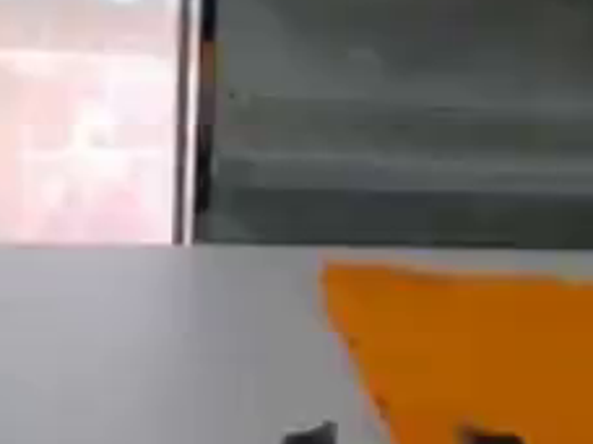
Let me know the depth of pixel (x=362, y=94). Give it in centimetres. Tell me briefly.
The estimated depth of pixel (x=362, y=94) from the camera is 139.8 cm.
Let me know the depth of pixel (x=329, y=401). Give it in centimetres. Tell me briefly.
The estimated depth of pixel (x=329, y=401) from the camera is 31.8 cm.
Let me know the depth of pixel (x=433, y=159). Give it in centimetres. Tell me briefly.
The estimated depth of pixel (x=433, y=159) from the camera is 107.4 cm.
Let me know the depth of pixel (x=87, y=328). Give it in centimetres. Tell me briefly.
The estimated depth of pixel (x=87, y=328) from the camera is 37.0 cm.
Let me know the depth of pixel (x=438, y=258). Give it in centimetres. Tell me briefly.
The estimated depth of pixel (x=438, y=258) from the camera is 50.3 cm.
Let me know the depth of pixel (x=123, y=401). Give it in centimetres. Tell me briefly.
The estimated depth of pixel (x=123, y=401) from the camera is 30.9 cm.
